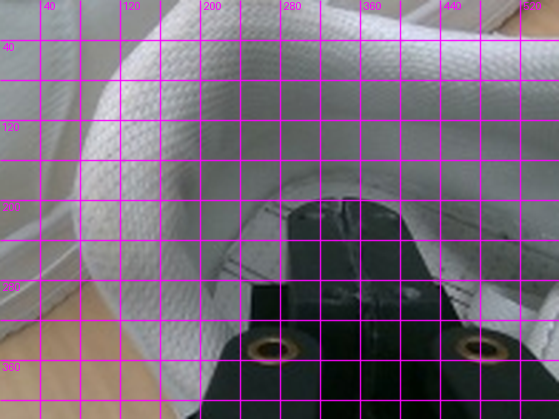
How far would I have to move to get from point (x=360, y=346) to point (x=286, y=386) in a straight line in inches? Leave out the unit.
0.7

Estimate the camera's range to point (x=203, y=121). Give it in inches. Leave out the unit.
4.2

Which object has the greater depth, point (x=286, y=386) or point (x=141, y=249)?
point (x=141, y=249)

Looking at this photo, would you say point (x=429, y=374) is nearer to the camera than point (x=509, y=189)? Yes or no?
yes

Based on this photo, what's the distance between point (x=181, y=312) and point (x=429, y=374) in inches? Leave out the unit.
1.7

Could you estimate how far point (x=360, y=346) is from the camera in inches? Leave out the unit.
3.1

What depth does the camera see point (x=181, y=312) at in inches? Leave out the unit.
3.9

